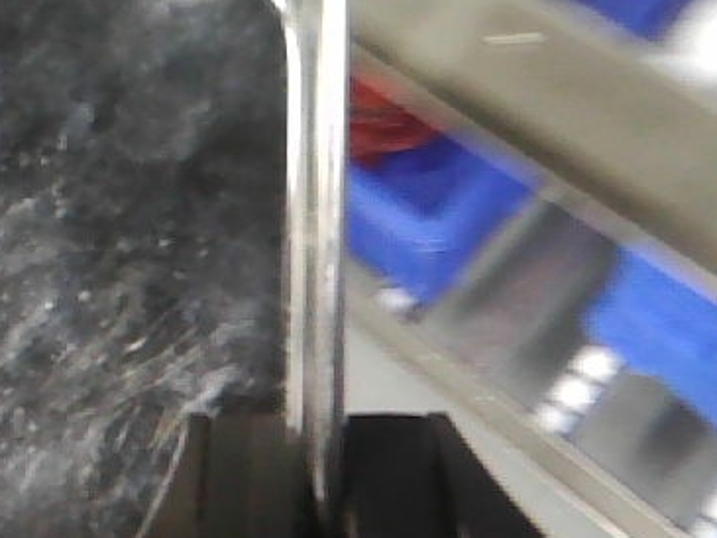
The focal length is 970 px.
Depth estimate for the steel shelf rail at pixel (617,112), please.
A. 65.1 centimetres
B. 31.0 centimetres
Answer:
B. 31.0 centimetres
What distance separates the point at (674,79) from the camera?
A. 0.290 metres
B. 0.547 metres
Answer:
A. 0.290 metres
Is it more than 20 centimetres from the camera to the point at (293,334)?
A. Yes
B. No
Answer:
B. No
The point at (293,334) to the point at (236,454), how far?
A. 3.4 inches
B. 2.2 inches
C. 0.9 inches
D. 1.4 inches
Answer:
C. 0.9 inches
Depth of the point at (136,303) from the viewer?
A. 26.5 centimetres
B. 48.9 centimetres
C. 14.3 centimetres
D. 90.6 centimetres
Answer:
C. 14.3 centimetres
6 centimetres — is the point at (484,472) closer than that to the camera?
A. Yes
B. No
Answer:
B. No
